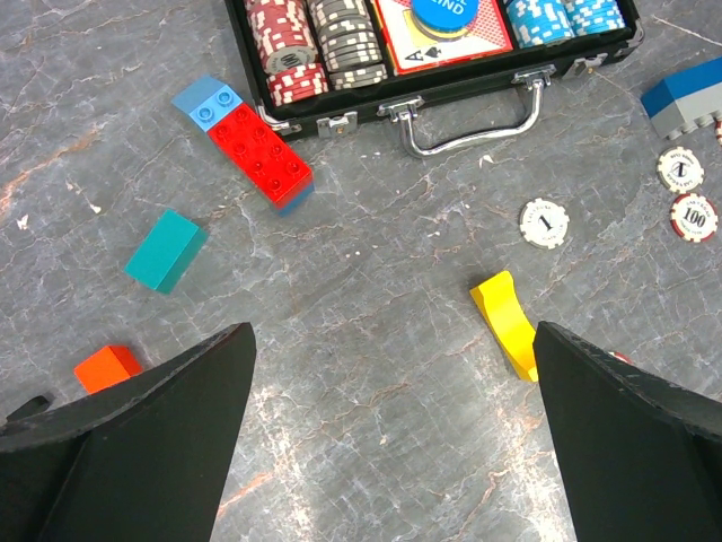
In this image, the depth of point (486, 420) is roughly 34 cm.
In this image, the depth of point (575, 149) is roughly 38 cm.
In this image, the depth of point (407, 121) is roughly 34 cm.
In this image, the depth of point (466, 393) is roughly 34 cm.
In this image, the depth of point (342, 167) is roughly 37 cm.
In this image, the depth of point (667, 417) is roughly 7 cm.
